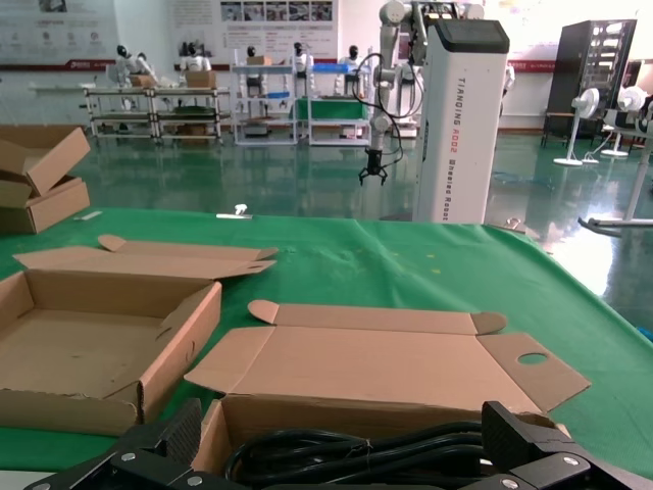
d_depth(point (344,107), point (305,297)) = 4.80 m.
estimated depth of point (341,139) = 5.75 m.
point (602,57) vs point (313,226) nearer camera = Point (313,226).
